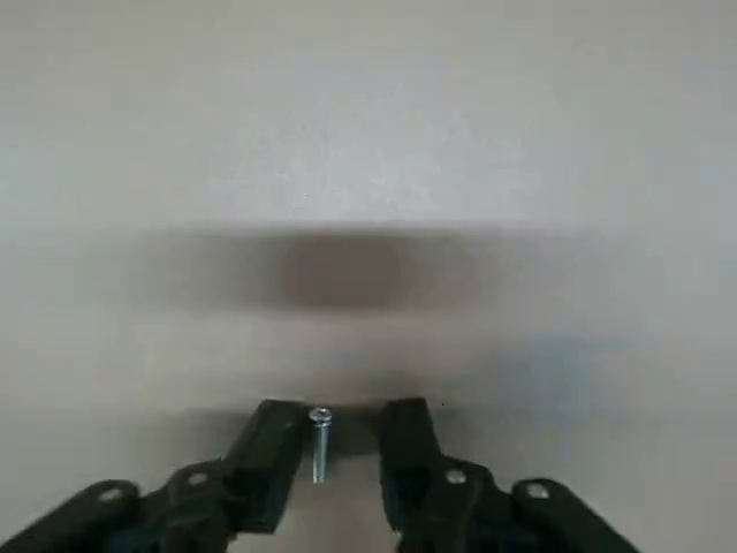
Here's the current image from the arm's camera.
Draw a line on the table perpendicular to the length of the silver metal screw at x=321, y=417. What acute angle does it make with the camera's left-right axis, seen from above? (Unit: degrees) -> 6
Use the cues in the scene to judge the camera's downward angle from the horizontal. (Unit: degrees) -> 84
